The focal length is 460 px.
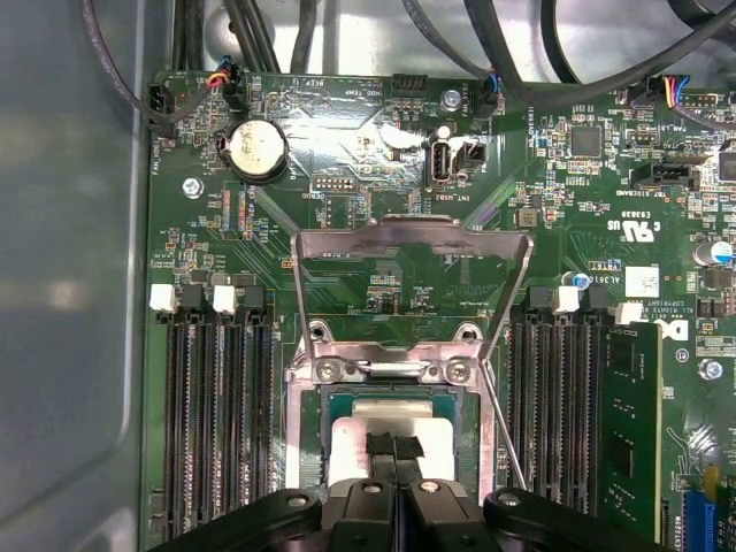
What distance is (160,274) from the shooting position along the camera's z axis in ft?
0.55

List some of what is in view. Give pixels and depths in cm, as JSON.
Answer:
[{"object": "green board", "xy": [346, 151], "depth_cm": 17.1}, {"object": "cpu", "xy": [346, 442], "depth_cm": 16.0}]

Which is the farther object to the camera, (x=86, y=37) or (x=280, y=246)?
(x=280, y=246)

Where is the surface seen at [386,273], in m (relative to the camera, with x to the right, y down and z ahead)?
(0.007, -0.003, 0.170)

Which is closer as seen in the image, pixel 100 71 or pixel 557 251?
pixel 100 71

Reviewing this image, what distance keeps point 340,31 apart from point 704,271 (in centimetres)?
17.3

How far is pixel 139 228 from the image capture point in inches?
6.49

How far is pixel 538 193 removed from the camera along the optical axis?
17.3 cm

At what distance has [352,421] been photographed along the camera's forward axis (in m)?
0.16

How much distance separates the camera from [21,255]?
0.11m

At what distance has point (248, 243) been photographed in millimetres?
169

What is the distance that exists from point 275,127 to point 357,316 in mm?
75

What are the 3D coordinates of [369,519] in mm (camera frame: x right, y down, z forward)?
(0, 50, 96)

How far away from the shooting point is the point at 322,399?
16.4 centimetres

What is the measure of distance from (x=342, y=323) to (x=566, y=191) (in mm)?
99

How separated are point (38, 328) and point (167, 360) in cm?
5.3

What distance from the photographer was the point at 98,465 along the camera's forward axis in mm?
142
